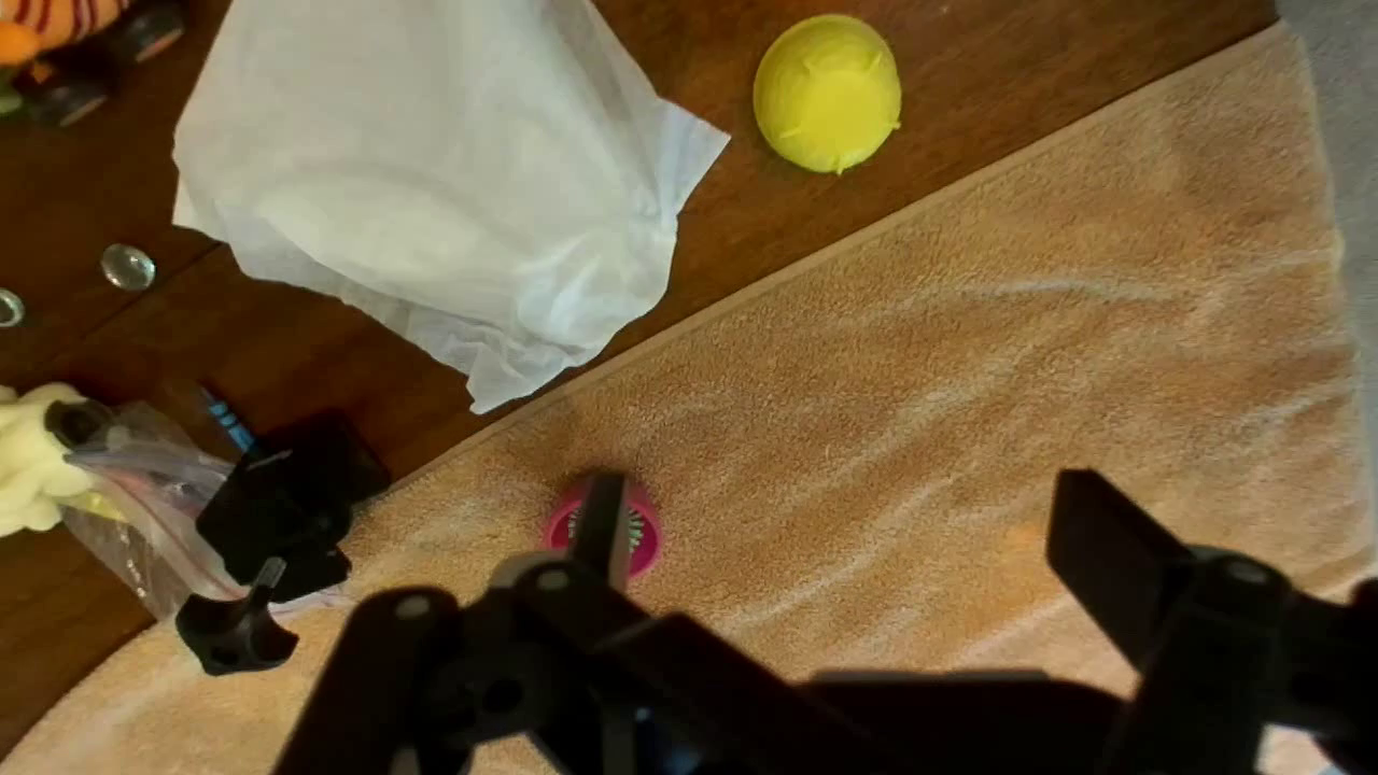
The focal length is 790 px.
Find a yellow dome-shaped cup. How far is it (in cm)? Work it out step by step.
Position in the image: (825, 95)
Edge pixels: (773, 148), (882, 39)
Size in pixels = √((882 - 773)² + (148 - 39)²) = 154 px
Real size ≈ 5.6 cm
Distance from the camera = focal length × real size / size in pixels = 790 × 5.6 / 154 = 28.7 cm
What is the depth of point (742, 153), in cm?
33.8
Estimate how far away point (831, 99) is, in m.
0.297
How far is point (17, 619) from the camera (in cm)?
45.6
